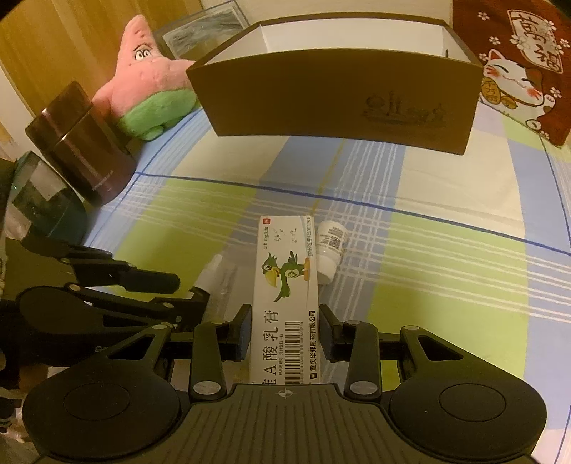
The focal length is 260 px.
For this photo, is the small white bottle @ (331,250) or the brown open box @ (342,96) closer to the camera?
The small white bottle.
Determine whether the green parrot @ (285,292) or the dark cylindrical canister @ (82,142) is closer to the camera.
The green parrot.
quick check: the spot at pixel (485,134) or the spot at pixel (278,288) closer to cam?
The spot at pixel (278,288).
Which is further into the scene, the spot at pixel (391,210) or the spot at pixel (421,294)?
The spot at pixel (391,210).
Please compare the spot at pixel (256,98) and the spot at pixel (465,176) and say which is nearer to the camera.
The spot at pixel (465,176).
